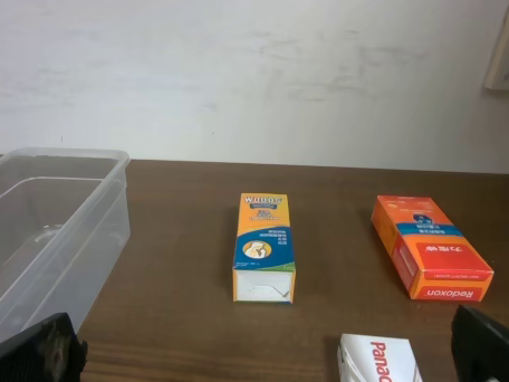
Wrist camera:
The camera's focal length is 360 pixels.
Horizontal side of the fingertips where the orange box at (444, 269) appears: right
Measured against the container at (20, 235), the orange box at (444, 269) falls to the right in the image.
To reach the white box at (380, 374), the container at (20, 235) would have to move horizontally in the image, toward the right.
toward the white box at (380, 374), the camera-relative depth direction for the container at (20, 235): closer
